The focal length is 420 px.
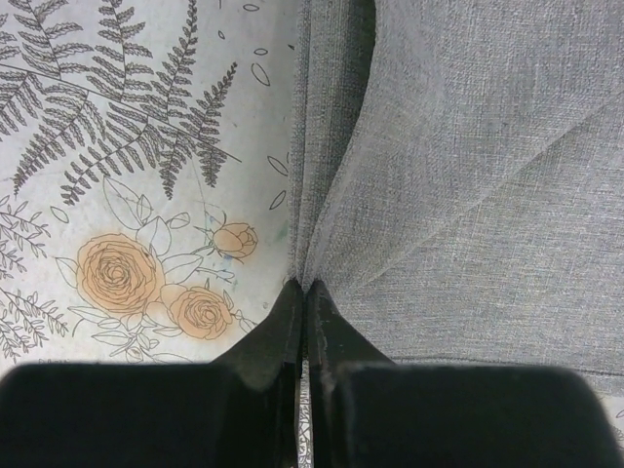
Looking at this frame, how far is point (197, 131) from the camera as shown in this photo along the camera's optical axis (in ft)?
0.556

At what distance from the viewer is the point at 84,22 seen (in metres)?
0.159

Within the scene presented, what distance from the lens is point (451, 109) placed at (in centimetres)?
16.1

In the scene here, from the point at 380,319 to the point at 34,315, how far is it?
0.162 metres

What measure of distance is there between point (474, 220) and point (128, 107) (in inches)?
5.81

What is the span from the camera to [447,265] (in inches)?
7.11

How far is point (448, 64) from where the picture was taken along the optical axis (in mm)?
157

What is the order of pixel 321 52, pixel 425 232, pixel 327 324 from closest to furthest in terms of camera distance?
1. pixel 327 324
2. pixel 321 52
3. pixel 425 232

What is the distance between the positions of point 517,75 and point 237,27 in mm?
106

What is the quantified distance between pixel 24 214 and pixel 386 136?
0.158 metres

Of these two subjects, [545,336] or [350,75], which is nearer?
[350,75]

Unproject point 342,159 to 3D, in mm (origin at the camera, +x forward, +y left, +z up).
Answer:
(163, -12, 29)

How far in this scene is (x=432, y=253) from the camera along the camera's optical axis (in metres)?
0.179

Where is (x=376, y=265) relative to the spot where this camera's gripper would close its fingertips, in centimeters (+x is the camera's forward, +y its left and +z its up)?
(3.0, -3.0, 0.7)

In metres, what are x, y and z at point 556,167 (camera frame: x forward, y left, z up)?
(0.167, -0.097, 0.026)

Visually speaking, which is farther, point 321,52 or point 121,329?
point 121,329

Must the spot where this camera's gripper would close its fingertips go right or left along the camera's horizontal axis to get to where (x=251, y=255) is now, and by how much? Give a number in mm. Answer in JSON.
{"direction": "left", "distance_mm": 24}

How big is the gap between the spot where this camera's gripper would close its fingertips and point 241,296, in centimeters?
5.1

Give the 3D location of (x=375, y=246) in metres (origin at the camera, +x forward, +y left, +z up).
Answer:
(0.175, -0.026, -0.005)

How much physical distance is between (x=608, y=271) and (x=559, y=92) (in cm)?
8.1

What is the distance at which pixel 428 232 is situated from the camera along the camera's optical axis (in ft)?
0.574

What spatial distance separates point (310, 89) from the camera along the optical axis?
158mm

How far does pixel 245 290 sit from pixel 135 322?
0.056 meters

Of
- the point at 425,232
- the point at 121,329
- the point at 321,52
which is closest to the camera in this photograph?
the point at 321,52

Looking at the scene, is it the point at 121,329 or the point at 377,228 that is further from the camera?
the point at 121,329

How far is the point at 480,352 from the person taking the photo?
0.192m

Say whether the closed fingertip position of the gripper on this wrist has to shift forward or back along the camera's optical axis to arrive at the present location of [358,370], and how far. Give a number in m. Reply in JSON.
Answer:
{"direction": "back", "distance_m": 0.115}
